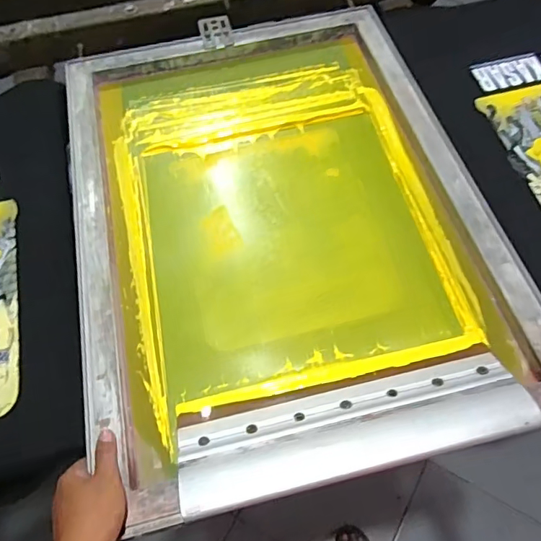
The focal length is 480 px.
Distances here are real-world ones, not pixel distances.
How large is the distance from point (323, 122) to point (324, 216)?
0.177m

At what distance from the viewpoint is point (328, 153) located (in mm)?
717

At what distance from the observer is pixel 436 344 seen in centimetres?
54.7

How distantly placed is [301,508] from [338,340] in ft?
2.980

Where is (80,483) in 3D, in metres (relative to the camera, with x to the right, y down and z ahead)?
(-0.177, 0.198, 0.444)

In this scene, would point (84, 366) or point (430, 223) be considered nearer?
point (84, 366)

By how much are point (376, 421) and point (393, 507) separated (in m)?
0.965

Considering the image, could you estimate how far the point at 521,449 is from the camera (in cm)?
125.1

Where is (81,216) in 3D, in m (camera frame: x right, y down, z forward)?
(-0.251, -0.072, 0.647)

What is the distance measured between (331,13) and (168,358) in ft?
2.151

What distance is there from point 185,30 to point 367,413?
71.2cm

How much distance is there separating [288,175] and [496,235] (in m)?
0.290

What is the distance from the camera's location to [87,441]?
493 millimetres

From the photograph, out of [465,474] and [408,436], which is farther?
[465,474]

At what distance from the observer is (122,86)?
788mm

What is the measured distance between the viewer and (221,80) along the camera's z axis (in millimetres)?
804

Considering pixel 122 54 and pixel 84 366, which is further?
pixel 122 54

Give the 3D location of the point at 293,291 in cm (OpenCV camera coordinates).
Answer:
(2.9, 2.6, 60.1)

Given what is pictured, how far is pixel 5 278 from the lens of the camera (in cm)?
64.9

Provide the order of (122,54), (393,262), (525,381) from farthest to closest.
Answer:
(122,54) > (393,262) > (525,381)

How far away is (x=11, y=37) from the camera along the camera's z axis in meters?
0.819

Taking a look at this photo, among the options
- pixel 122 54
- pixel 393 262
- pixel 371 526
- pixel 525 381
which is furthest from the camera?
pixel 371 526

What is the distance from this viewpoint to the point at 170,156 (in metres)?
0.724
